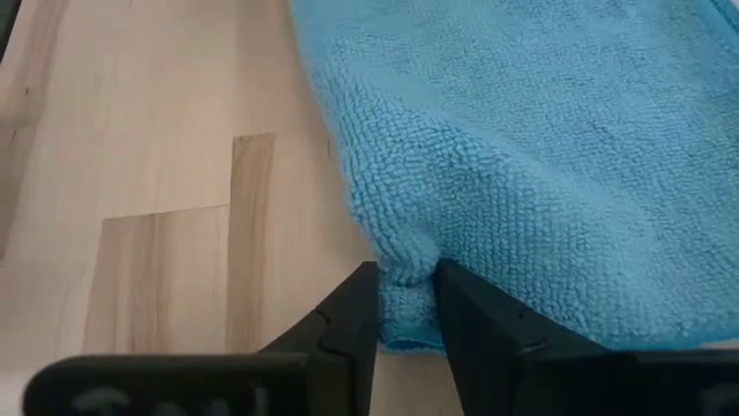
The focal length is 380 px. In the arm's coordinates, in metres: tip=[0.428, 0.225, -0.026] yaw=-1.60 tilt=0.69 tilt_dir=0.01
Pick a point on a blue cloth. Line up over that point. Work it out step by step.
Blue cloth: pixel (532, 116)
Spot straight below the gripper: (407, 273)
Offset right in the picture ≈ 0.041 m
Offset up in the picture ≈ 0.047 m
Picture right, in the arm's axes = (cos(yaw), sin(yaw)) = (cos(-1.60), sin(-1.60)) = (-0.029, -1.000)
Picture up, in the arm's axes = (-sin(yaw), cos(yaw)) = (1.000, -0.029)
Move = offset right × picture right + offset up × picture up = 0.041 × (-0.029, -1.000) + 0.047 × (1.000, -0.029) = (0.046, -0.042) m
Target = tip + move = (0.428, 0.225) + (0.046, -0.042) = (0.474, 0.183) m
Length of the move = √(0.046² + (-0.042)²) = 0.062 m
Already lined up (within 0.02 m)? 0.062 ≥ 0.02, so no
